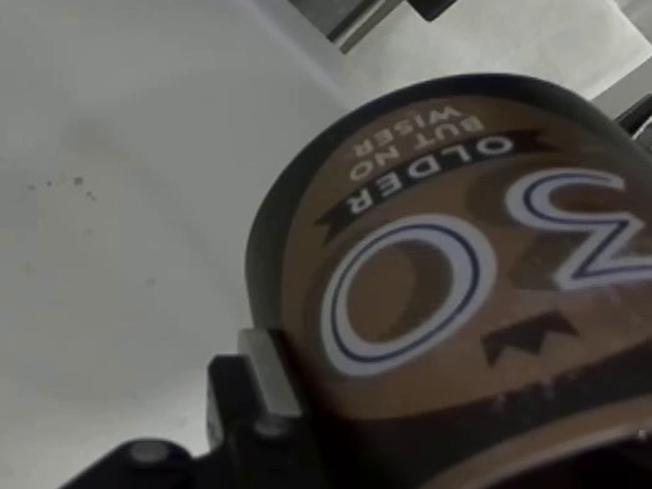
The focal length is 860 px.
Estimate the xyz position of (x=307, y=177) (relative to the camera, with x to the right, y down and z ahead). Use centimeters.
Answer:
(-0.4, -1.3, 17.2)

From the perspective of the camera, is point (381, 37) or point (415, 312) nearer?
point (415, 312)

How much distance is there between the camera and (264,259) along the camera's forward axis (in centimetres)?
17.1

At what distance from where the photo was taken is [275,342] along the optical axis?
0.152 m

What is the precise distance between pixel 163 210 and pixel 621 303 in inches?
7.07

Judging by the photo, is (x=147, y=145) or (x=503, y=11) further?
(x=503, y=11)

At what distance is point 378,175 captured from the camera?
15.8cm

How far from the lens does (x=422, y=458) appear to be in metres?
0.118

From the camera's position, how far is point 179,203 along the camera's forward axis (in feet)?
0.909

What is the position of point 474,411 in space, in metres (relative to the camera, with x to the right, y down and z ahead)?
(0.018, 0.022, 0.118)

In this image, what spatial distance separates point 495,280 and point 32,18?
0.180m

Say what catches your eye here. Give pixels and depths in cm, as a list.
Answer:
- mug (501, 268): 13.3 cm

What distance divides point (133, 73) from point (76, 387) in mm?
129

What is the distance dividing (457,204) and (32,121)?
0.171 metres

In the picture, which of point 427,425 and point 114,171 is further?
point 114,171

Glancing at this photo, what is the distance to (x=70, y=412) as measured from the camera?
0.325 metres

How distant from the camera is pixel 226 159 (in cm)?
26.9

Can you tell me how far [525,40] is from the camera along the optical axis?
41.9cm
